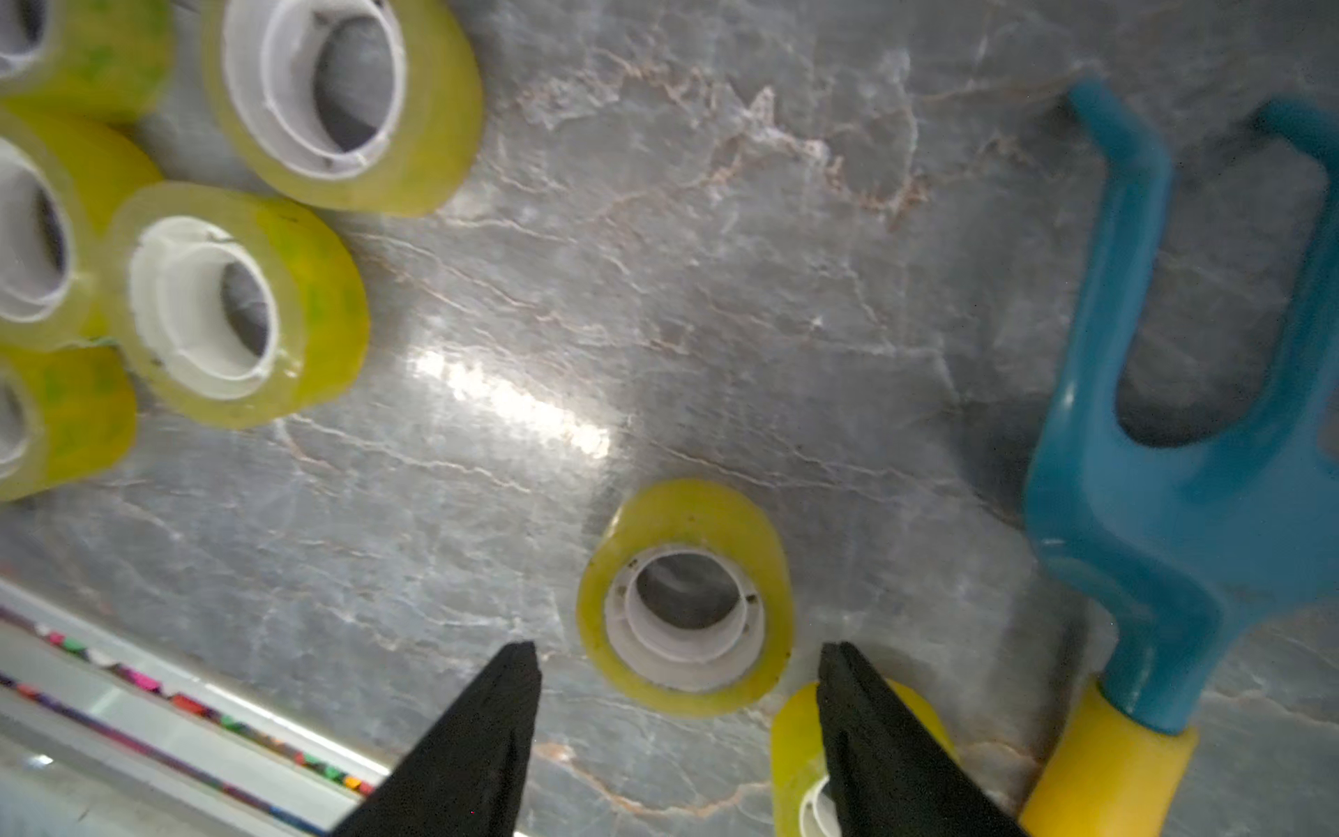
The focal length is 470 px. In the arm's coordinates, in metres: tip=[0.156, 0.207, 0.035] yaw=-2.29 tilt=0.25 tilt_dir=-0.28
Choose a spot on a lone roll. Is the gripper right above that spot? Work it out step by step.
Lone roll: at (685, 595)
Spot straight below the gripper: (685, 592)
Offset right in the image ≈ 0.000 m
Offset up in the image ≈ -0.001 m
Image right, in the arm's axes = (cos(yaw), sin(yaw)) = (cos(-2.29), sin(-2.29)) = (-0.659, -0.752)
Image up, in the arm's axes = (-sin(yaw), cos(yaw)) = (0.752, -0.659)
Move = offset right × image right + offset up × image up = 0.000 × (-0.659, -0.752) + (-0.001) × (0.752, -0.659) = (-0.001, 0.001) m
New position = tip + move = (0.156, 0.207) + (-0.001, 0.001) = (0.155, 0.208) m
Length of the move = √((-0.001)² + 0.001²) = 0.001 m
Lined up (within 0.02 m)? 0.001 < 0.02, so yes
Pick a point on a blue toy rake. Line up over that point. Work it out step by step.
Blue toy rake: at (1159, 506)
Spot straight below the gripper: (685, 592)
Offset right in the image ≈ 0.085 m
Offset up in the image ≈ 0.037 m
Image right, in the arm's axes = (cos(yaw), sin(yaw)) = (cos(-2.29), sin(-2.29)) = (-0.659, -0.752)
Image up, in the arm's axes = (-sin(yaw), cos(yaw)) = (0.752, -0.659)
Move = offset right × image right + offset up × image up = 0.085 × (-0.659, -0.752) + 0.037 × (0.752, -0.659) = (-0.028, -0.088) m
New position = tip + move = (0.156, 0.207) + (-0.028, -0.088) = (0.128, 0.119) m
Length of the move = √((-0.028)² + (-0.088)²) = 0.092 m
Lined up to begin with (within 0.02 m)? 0.092 ≥ 0.02, so no
